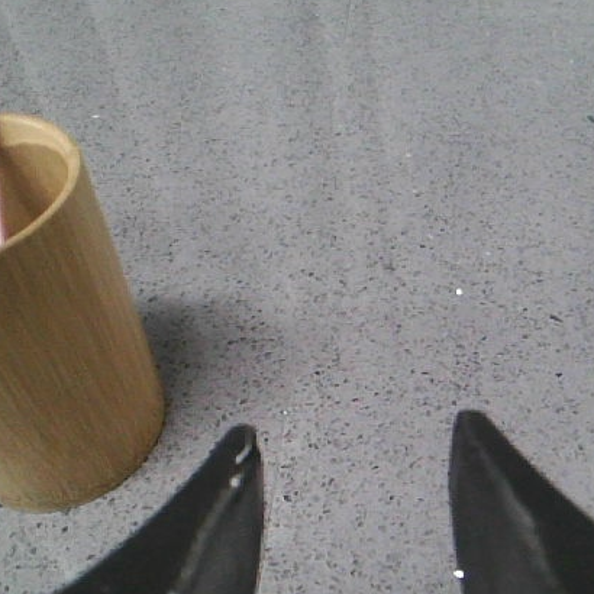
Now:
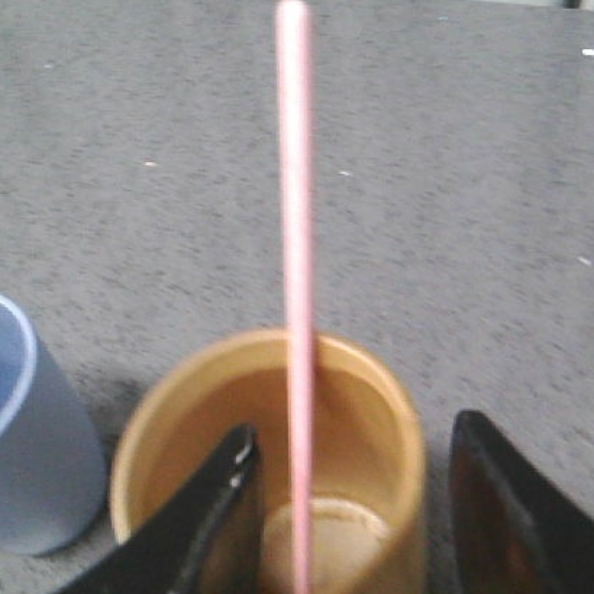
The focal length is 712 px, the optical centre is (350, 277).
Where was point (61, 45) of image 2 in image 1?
out of view
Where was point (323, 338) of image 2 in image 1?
out of view
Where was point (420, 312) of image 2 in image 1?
[166, 209]
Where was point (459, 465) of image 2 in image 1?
on the gripper
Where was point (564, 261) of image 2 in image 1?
[295, 159]
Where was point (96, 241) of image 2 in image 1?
out of view
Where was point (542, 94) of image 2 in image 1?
[277, 46]
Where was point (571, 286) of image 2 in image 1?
[301, 175]
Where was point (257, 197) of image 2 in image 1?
hidden
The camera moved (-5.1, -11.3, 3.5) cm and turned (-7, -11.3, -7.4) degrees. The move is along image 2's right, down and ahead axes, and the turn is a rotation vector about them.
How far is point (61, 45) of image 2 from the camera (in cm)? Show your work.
Same point in image 1: out of view, so can't triangulate
Estimated depth ≈ 54.5 cm
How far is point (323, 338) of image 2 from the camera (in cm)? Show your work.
Same point in image 1: out of view, so can't triangulate
Estimated depth ≈ 21.3 cm
